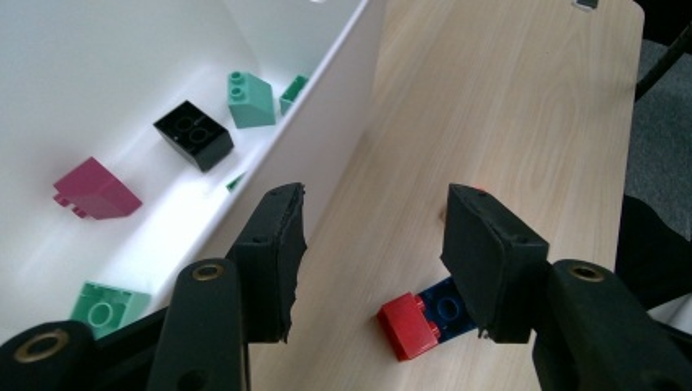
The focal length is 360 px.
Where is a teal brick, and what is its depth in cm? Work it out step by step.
Pixel: (250, 98)
Endpoints: (247, 74), (253, 125)
Size in the image = √((253 - 247)² + (125 - 74)²) = 51 px
Physical size ≈ 3.9 cm
Depth = focal length × physical size / size in the image = 360 × 3.9 / 51 = 27.5 cm
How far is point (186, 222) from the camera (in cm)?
24.8
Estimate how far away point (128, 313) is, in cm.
19.8
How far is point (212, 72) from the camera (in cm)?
31.0
